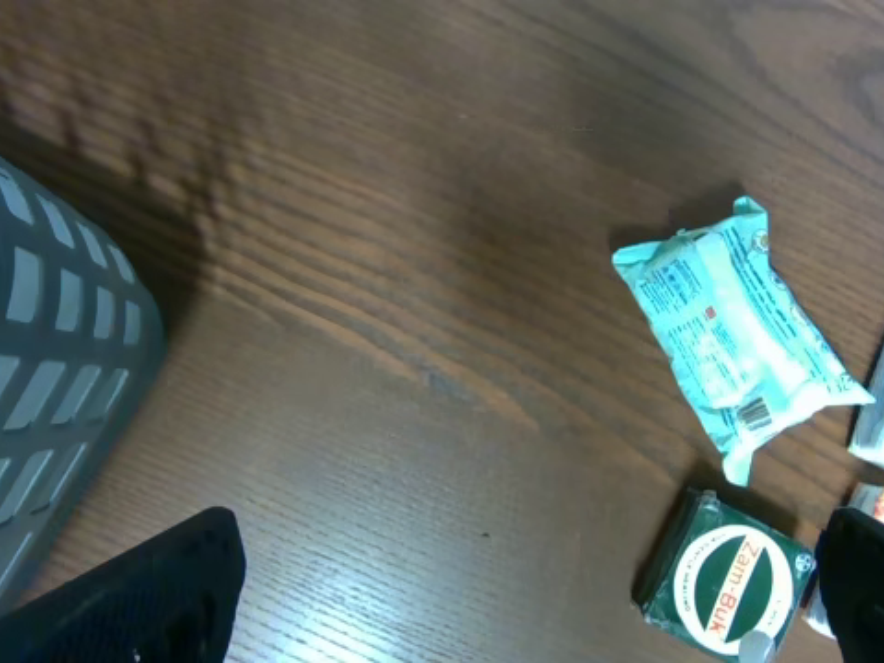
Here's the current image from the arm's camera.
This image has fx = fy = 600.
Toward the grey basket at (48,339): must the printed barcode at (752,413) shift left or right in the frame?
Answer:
left
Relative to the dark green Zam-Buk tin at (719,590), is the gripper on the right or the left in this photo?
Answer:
left
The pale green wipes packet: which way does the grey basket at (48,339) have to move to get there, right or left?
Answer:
right
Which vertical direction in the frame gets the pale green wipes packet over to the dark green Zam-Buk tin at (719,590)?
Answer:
down
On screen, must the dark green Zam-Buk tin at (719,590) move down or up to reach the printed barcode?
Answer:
up
